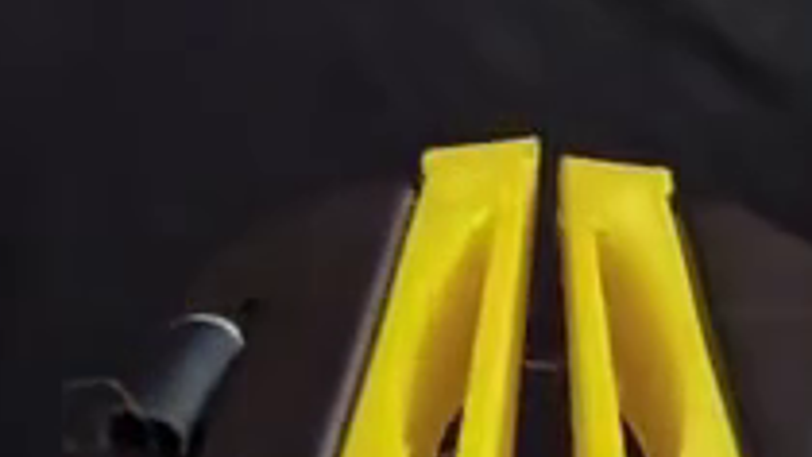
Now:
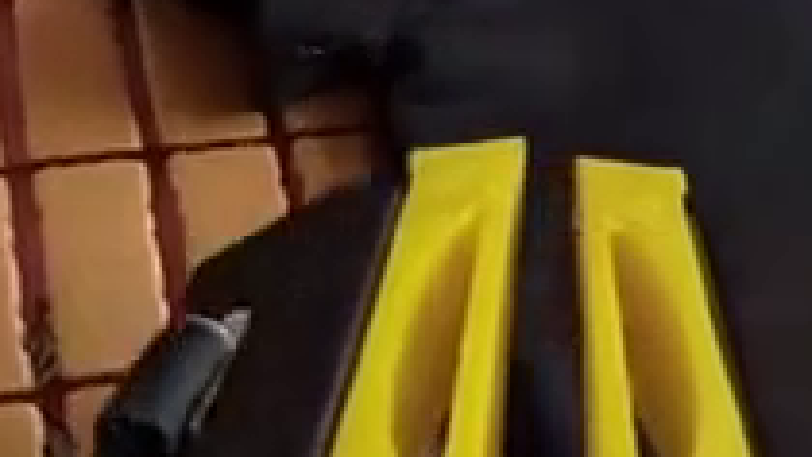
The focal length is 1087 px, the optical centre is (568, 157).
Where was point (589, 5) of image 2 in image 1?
out of view
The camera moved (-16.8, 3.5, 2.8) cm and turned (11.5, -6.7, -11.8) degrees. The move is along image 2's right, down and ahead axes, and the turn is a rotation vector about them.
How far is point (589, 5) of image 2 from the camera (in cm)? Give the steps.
Same point in image 1: out of view, so can't triangulate
Depth ≈ 22.8 cm
